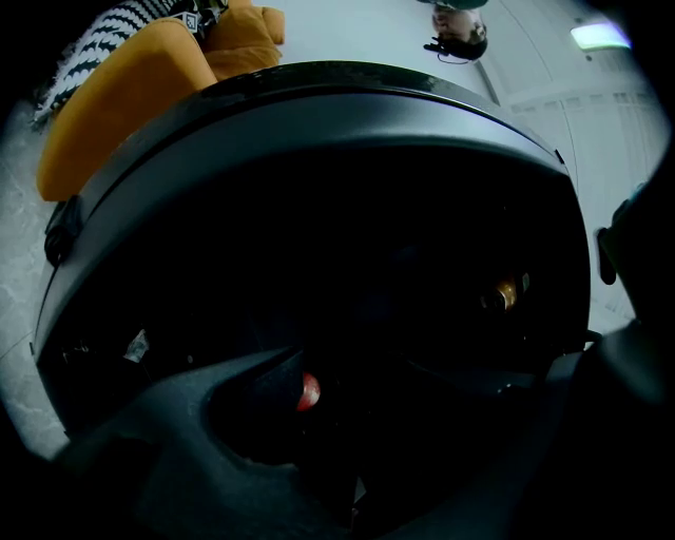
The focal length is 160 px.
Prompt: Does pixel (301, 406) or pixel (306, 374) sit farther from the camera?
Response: Pixel (306, 374) is deeper.

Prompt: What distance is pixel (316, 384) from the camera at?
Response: Roughly 26.4 centimeters.

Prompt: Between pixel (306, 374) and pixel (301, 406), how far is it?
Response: About 5.9 centimeters apart.

